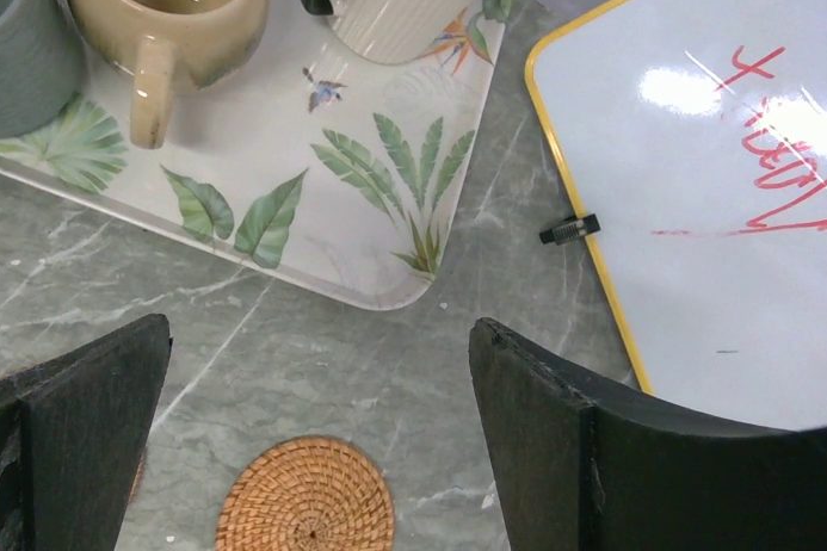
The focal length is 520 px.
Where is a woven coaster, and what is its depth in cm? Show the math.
Pixel: (309, 502)
Edges: (229, 493), (389, 493)
Size in the image = 389 − 229 = 160 px
Physical size ≈ 9.8 cm
Distance = focal length × physical size / size in the image = 520 × 9.8 / 160 = 31.9 cm
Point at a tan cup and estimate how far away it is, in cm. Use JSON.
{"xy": [176, 29], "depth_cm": 23.4}
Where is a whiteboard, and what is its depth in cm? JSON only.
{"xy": [682, 80], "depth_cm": 33.0}
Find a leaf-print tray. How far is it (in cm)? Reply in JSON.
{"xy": [302, 175], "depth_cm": 33.4}
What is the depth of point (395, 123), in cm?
36.1
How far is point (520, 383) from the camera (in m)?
0.106
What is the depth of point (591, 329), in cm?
39.2
